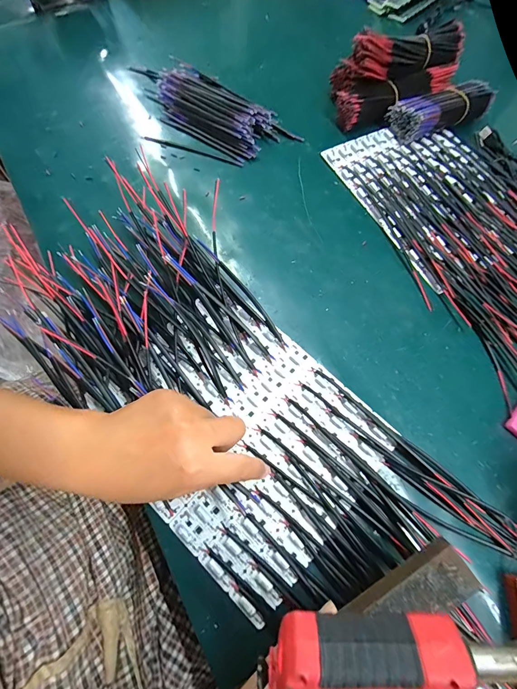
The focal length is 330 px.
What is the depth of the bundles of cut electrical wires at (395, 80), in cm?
45.8
